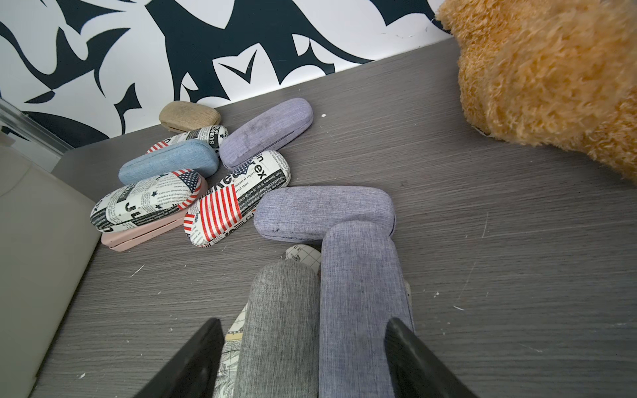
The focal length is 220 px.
Query: The grey case at column 279, row 331 is how far from the lilac case at column 359, row 310? A rough figure will do. Write numbers in words.
Result: Six centimetres.
Query: Distance of point column 131, row 307 from the lens? A rough figure will do. Write numbers in words.
Result: Twenty-nine centimetres.
Query: the camera and the grey case at column 279, row 331 less than 7.4 centimetres apart? (Y/N)
Result: N.
Query: Please report the distance between the lens and point column 536, row 139. A rough figure will do. Write numbers in words.
Result: Fourteen centimetres.
Query: I need the actual distance from point column 465, row 272 to point column 131, row 307, not the on-screen one. A rough figure will do. Write numbers in words.
Result: Thirty-nine centimetres.
Query: Which is nearer to the camera, would you say: point column 505, row 220 or the lilac case at column 359, row 310?
Result: The lilac case at column 359, row 310.
Query: Depth estimate for point column 465, row 272, please. A rough figure will do. Write numbers in words.
Result: Twenty centimetres.
Query: Please report the distance between the lens and point column 104, row 359. A rough figure will do. Write numbers in words.
Result: Twenty-seven centimetres.
